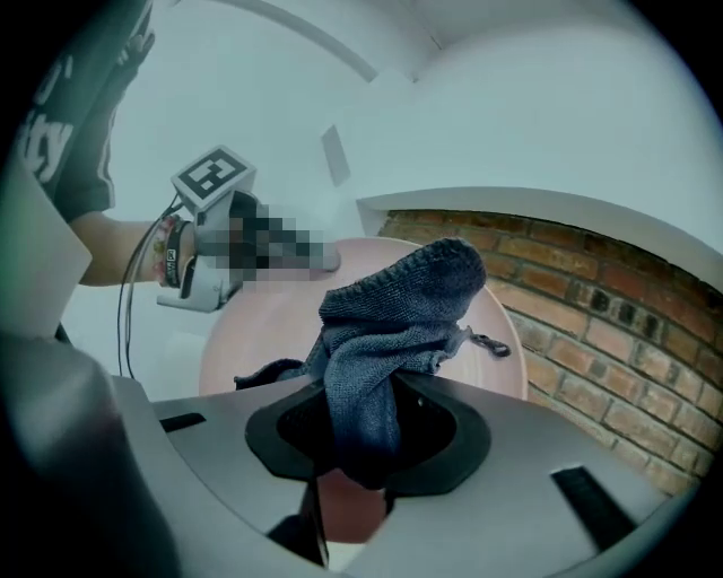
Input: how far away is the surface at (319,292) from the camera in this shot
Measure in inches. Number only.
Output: 7.8
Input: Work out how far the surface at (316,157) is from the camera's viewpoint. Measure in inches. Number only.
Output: 23.7
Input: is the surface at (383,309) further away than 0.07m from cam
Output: yes
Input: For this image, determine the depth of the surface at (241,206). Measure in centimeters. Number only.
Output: 12.6
